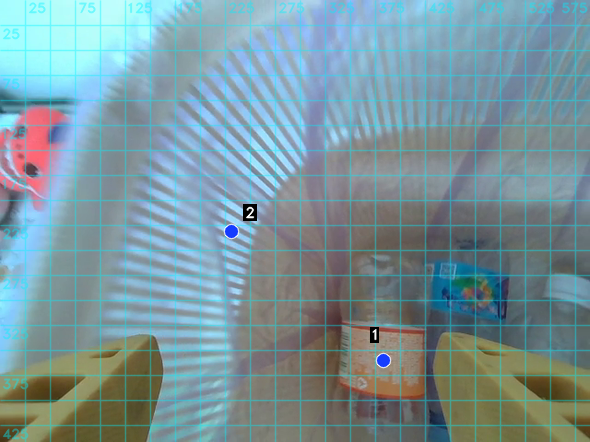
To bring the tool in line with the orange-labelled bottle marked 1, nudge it right.
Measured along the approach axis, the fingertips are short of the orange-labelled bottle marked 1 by 9 cm.
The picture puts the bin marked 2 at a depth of 16 cm.
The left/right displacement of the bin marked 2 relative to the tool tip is 3 cm left.
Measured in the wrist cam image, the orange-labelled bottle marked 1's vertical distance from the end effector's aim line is 10 cm down.
